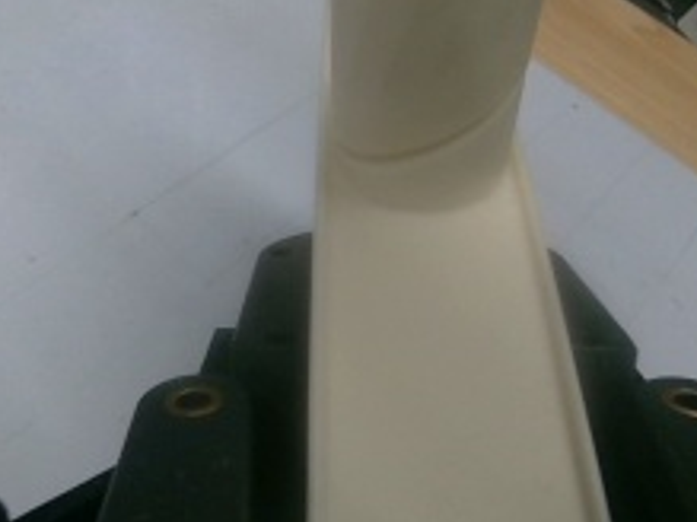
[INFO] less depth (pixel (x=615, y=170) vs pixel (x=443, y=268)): pixel (x=443, y=268)
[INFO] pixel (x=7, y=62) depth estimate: 211 mm
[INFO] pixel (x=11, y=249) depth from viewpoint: 177 mm
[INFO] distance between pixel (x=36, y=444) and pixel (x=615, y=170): 192 mm
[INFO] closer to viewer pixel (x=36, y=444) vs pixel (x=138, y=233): pixel (x=36, y=444)
